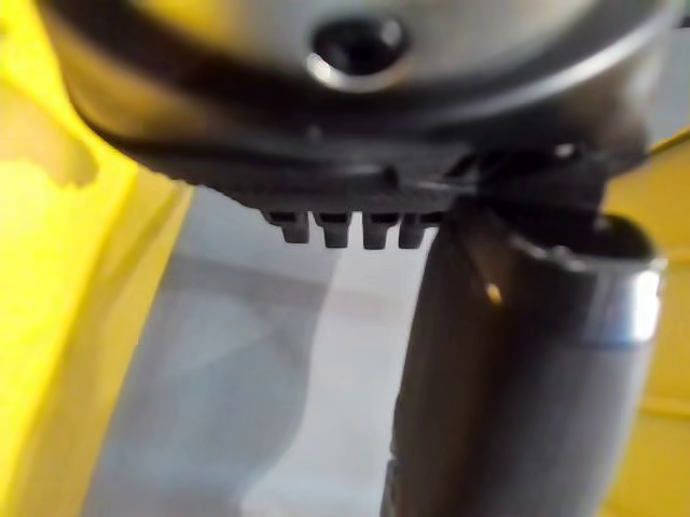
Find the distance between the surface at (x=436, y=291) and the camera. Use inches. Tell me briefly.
The distance from the camera to the surface at (x=436, y=291) is 2.5 in.
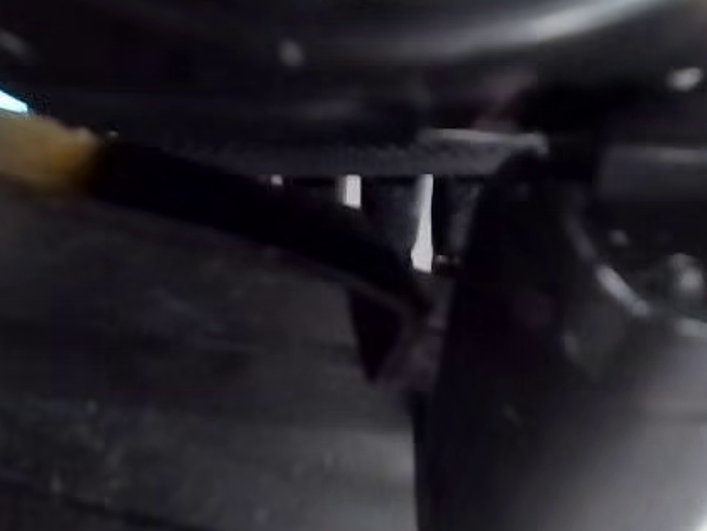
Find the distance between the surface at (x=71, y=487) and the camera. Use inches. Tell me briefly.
The distance from the camera to the surface at (x=71, y=487) is 3.9 in.
